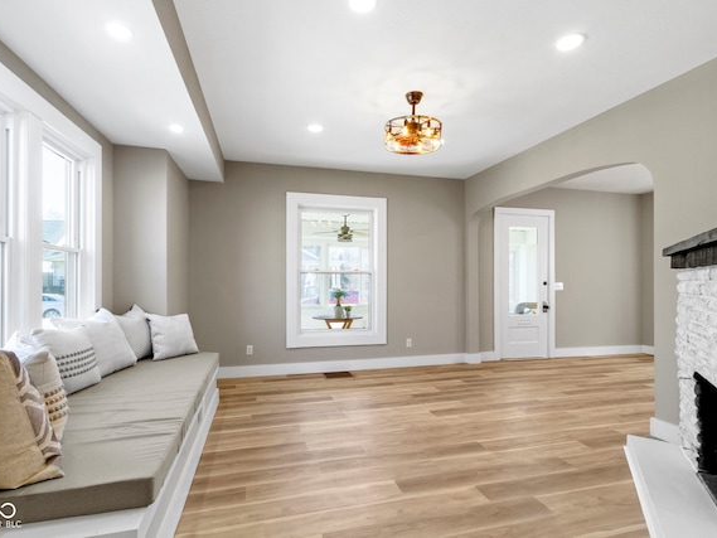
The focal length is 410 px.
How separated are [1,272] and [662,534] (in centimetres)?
349

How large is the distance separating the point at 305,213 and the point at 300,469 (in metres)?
3.46

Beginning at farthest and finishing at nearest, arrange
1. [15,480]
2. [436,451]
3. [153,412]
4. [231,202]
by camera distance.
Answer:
[231,202] → [436,451] → [153,412] → [15,480]

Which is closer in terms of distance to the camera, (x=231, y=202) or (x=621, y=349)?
(x=231, y=202)

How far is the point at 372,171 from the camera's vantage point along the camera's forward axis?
5.36m

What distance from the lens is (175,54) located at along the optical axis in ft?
7.16

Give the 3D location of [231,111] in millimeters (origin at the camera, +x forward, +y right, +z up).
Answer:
(3461, -1076, 1334)

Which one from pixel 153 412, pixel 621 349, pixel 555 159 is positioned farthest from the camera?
pixel 621 349

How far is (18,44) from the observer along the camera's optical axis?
2135 millimetres

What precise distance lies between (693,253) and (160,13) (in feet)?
9.21

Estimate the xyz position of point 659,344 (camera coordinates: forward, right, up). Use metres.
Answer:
(2.89, 2.18, -0.55)

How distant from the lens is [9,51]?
2195 millimetres

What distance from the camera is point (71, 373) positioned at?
7.61 ft

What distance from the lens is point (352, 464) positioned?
2564mm

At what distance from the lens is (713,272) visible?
174 cm

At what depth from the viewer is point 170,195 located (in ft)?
13.0

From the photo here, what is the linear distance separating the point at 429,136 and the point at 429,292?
9.74ft

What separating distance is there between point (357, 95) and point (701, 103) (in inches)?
91.0

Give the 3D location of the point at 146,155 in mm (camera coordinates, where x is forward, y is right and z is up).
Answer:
(3756, -1935, 1038)

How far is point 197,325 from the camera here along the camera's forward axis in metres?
4.87

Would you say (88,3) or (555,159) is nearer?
(88,3)

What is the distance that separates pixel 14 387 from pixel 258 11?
201 cm

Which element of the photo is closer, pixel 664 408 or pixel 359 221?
pixel 664 408
